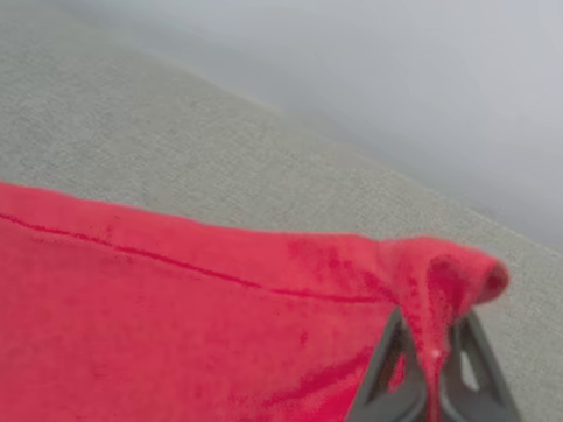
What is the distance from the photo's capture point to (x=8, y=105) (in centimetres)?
44.3

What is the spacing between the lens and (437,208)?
37.4 centimetres

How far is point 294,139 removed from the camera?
424mm

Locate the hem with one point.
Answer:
(448, 292)

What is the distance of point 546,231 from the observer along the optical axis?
0.530m

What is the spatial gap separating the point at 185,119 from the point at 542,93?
281 mm

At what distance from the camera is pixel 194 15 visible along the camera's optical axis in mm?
671

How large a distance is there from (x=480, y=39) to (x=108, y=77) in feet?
0.943

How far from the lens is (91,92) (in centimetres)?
45.7

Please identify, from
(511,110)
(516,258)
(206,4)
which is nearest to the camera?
(516,258)

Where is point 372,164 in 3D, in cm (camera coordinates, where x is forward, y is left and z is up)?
(40.5, -6.3, 3.3)

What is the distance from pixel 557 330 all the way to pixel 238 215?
0.667 ft

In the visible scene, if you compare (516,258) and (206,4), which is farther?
(206,4)

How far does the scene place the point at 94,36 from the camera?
0.518 m

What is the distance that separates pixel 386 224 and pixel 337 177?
0.171 ft

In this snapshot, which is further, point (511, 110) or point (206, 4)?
point (206, 4)

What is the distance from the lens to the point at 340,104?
609mm

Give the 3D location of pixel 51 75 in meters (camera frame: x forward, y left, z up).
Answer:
(0.473, 0.159, 0.095)
